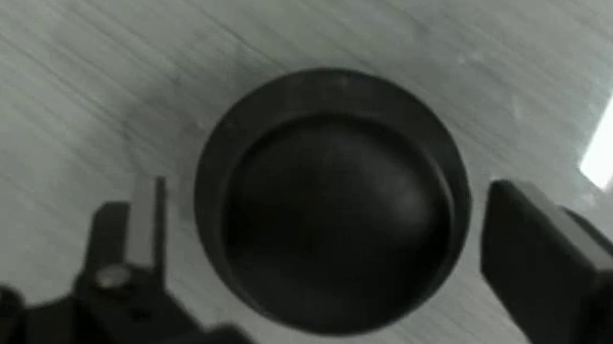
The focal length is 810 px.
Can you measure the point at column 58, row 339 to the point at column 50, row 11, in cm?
12.9
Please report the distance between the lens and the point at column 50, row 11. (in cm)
21.5
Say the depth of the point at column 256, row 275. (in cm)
17.8
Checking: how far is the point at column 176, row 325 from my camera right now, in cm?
11.0
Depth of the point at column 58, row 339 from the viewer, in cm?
11.3
